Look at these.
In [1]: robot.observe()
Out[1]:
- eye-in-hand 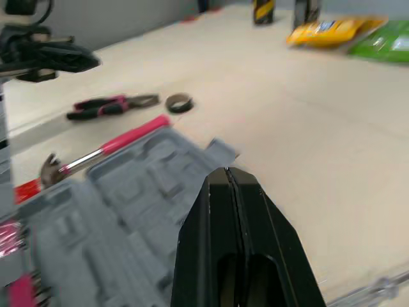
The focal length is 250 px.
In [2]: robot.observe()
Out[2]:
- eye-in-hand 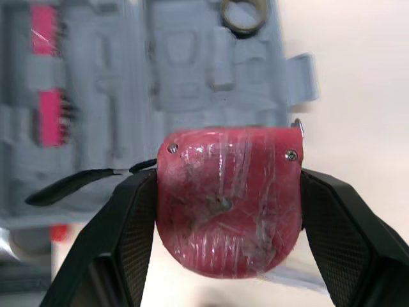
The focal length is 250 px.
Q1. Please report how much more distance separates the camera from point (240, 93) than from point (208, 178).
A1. 12.2 centimeters

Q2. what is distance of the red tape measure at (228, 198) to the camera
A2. 9.2 centimeters

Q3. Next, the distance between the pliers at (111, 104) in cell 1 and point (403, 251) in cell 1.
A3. 41.2 centimeters

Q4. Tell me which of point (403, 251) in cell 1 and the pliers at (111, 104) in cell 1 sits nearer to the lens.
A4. Point (403, 251) in cell 1

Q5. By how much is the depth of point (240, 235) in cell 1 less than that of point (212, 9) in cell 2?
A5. 16.0 centimeters

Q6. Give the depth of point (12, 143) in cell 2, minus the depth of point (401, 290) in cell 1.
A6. 4.8 centimeters

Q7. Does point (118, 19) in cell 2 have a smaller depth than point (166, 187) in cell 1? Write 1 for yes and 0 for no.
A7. 1

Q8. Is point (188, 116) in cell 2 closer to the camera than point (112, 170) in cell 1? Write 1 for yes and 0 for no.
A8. 1

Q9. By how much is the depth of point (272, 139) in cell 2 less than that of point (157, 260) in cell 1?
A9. 10.8 centimeters

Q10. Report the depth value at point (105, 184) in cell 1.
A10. 28.2 centimeters

